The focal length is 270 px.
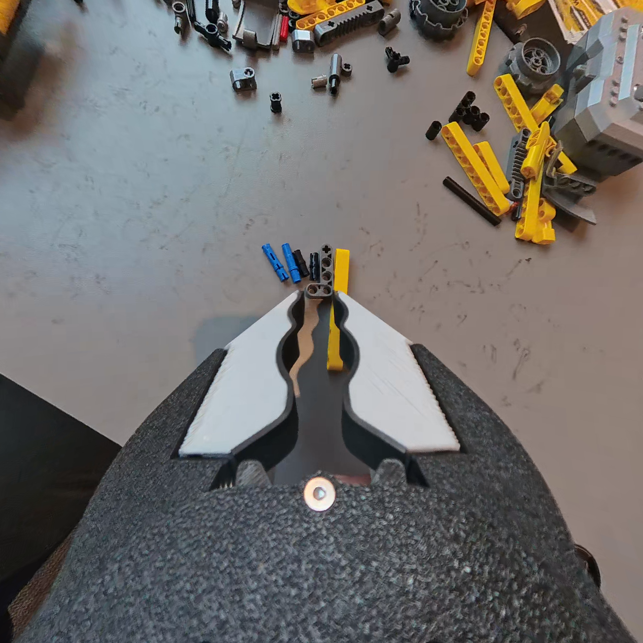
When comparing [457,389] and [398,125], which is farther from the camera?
[398,125]

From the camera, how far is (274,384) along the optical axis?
0.080m

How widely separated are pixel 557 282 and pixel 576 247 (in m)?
0.032

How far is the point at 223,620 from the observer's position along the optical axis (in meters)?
0.038

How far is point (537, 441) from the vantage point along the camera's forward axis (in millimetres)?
164

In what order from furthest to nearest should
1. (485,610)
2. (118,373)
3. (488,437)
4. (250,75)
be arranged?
(250,75) → (118,373) → (488,437) → (485,610)

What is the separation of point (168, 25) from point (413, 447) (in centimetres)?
27.0

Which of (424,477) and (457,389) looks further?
(457,389)

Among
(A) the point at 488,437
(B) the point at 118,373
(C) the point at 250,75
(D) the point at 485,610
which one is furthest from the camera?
(C) the point at 250,75

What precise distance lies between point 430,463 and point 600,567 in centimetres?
20.3

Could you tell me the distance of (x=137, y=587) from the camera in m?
0.041

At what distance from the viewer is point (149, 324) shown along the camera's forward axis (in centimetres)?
14.5

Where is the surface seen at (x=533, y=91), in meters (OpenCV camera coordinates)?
(0.152, -0.165, 0.193)

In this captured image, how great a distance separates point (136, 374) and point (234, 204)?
10.9cm

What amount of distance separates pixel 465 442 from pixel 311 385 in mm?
96

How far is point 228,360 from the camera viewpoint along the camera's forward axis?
0.292ft

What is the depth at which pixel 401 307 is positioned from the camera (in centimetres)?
16.5

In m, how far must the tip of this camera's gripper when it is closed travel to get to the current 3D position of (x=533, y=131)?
0.193

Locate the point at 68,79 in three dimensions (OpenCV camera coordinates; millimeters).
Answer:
(-148, -141, 157)

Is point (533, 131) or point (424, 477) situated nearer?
point (424, 477)

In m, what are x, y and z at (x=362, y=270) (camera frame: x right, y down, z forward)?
(0.025, -0.031, 0.166)

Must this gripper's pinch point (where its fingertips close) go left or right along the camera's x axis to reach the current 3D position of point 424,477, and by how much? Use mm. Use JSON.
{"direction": "right", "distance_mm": 23}

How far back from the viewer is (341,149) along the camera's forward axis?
0.575ft

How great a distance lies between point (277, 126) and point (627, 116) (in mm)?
216

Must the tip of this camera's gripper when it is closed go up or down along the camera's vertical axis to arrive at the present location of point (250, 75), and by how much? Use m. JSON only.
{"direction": "up", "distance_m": 0.140}

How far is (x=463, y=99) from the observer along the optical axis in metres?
0.183

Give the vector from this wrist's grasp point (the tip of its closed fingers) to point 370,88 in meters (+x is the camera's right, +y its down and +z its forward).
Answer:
(0.034, -0.145, 0.032)
